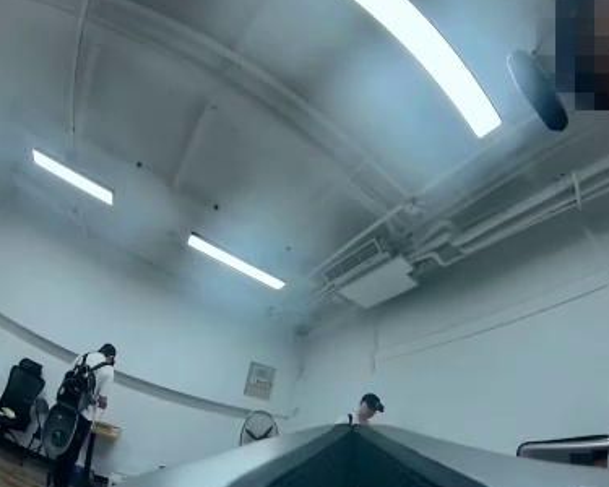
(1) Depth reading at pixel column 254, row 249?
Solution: 12 ft
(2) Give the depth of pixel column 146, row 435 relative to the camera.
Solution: 8 ft
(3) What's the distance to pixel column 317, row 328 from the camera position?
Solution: 15 ft
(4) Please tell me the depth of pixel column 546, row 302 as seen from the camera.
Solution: 5 ft
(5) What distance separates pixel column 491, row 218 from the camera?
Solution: 6 ft
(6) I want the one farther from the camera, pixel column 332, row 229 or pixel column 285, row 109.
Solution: pixel column 332, row 229
